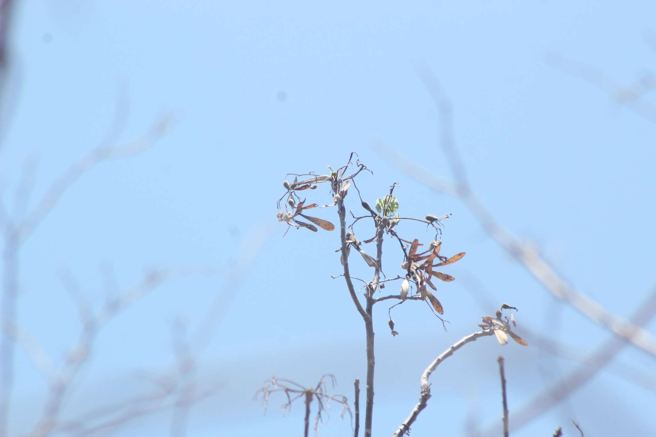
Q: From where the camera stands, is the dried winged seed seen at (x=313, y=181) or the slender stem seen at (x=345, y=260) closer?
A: The slender stem is closest.
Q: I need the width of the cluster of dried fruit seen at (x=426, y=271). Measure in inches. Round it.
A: roughly 3 inches
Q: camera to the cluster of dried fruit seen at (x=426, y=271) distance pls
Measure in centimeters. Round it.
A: Looks like 112 centimeters.
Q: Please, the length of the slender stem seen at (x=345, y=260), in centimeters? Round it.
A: I'd say 16 centimeters.
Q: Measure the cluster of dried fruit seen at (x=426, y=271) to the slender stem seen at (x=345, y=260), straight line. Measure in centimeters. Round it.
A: Just about 14 centimeters.
